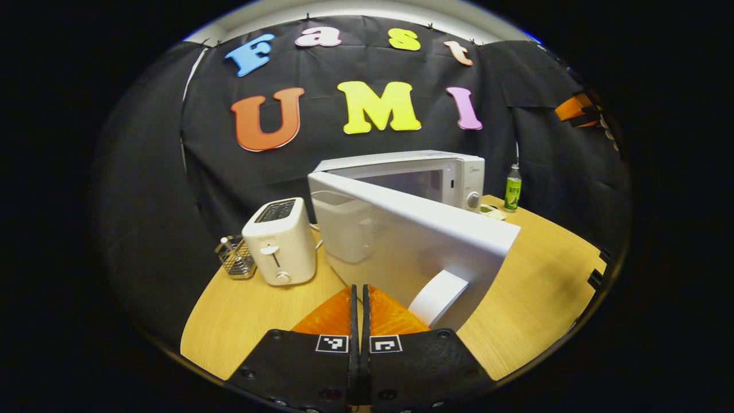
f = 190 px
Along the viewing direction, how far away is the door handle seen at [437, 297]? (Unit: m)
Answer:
about 0.097 m
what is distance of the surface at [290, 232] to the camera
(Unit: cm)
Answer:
about 30.9 cm
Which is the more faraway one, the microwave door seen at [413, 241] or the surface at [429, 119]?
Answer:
the surface at [429, 119]
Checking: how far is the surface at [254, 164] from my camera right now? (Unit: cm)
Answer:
about 58.3 cm
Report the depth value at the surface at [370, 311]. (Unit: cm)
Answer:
about 9.9 cm
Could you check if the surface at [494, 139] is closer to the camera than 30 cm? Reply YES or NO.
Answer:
NO
